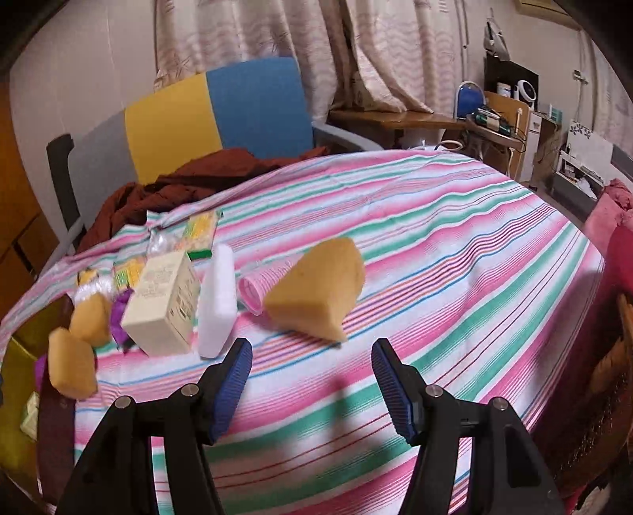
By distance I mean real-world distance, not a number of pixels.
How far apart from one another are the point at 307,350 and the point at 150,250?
0.802 feet

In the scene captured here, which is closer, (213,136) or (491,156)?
(213,136)

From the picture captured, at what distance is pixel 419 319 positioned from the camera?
0.631 ft

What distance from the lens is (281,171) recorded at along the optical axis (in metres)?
0.41

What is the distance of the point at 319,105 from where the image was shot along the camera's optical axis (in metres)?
0.94

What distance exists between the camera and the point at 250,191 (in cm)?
40.8

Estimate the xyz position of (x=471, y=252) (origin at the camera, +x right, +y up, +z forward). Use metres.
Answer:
(0.190, 0.028, 0.242)

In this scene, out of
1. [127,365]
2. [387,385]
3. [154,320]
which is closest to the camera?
[387,385]

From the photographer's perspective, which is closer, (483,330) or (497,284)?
(483,330)

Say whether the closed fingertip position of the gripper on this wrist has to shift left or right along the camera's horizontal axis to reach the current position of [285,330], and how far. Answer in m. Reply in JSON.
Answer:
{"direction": "left", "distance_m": 0.023}

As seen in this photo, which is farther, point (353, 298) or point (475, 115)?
point (475, 115)

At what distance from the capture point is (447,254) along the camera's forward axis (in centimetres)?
24.5

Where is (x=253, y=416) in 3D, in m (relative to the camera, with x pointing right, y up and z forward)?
(-0.041, -0.100, 0.149)

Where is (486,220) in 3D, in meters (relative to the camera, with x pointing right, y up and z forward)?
(0.264, 0.085, 0.288)

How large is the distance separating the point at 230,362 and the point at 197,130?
968 mm

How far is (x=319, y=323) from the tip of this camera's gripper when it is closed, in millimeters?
38

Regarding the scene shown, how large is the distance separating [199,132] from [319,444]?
100.4cm

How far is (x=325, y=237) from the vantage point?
29.8 centimetres

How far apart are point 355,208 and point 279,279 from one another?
199 mm

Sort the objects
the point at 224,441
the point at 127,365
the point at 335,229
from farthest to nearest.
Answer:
the point at 335,229, the point at 127,365, the point at 224,441

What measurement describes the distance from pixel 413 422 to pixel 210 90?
3.525 ft

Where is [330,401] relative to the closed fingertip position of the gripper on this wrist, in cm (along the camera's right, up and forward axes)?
(1.2, -5.1, 2.4)

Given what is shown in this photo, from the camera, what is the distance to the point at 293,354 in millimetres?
186

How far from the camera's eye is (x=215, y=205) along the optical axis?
0.39 metres

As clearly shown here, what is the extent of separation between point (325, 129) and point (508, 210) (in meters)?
0.73

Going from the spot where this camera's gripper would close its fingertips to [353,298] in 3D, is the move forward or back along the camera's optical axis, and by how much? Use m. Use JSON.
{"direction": "forward", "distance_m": 0.060}

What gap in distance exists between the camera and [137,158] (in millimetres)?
703
